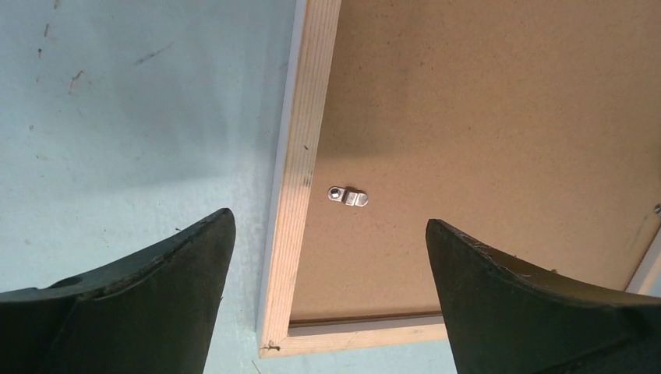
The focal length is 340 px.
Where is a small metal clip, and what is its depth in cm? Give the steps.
Position in the image: (350, 196)
Edge pixels: (328, 191), (367, 201)
Size in pixels = sqrt((367 - 328)^2 + (201 - 191)^2) = 40 px
True size: about 2.5 cm
Depth = focal length * true size / size in pixels = 340 * 2.5 / 40 = 21.2 cm
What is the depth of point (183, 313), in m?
0.102
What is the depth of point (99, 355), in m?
0.067
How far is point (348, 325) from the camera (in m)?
0.229
